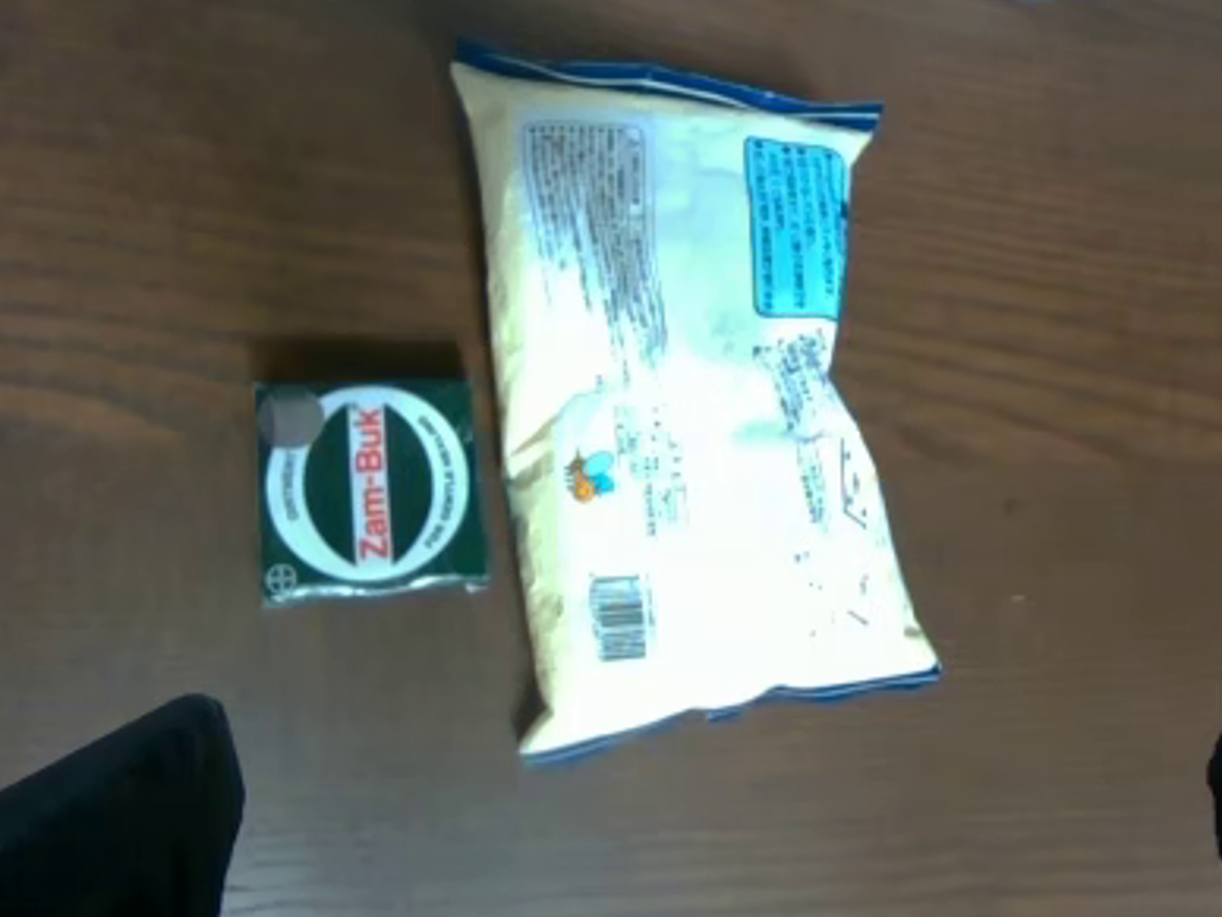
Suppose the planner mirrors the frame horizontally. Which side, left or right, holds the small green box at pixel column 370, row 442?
Right.

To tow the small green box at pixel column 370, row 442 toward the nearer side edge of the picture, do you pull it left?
Yes.

